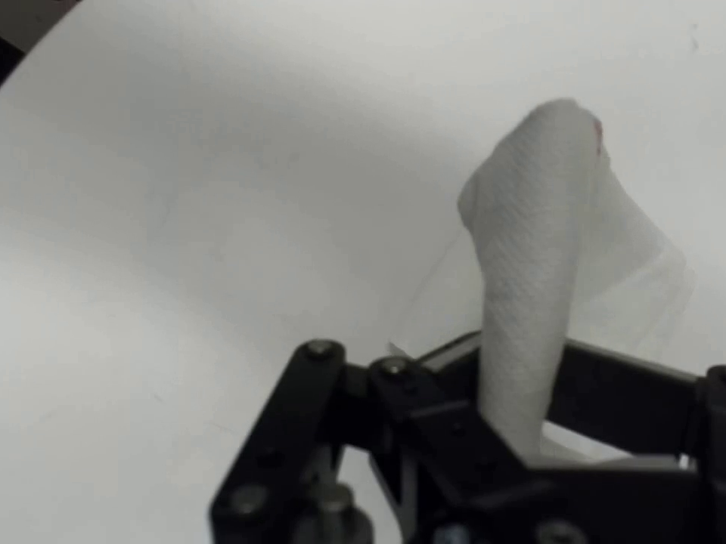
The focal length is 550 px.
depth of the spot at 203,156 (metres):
0.377
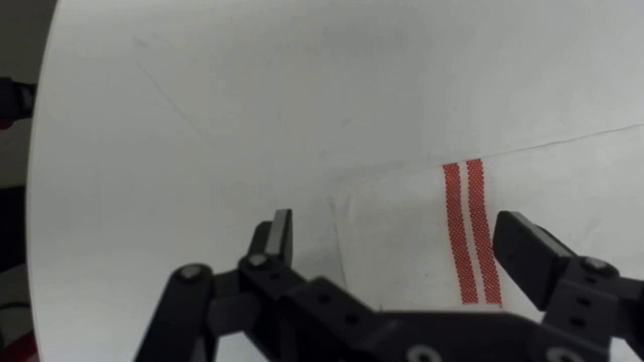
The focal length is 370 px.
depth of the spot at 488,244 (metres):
0.229
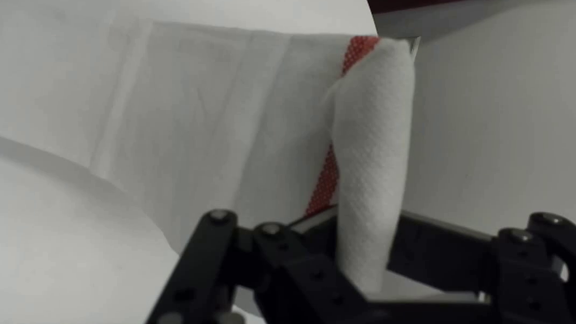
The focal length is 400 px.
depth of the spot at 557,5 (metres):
0.792
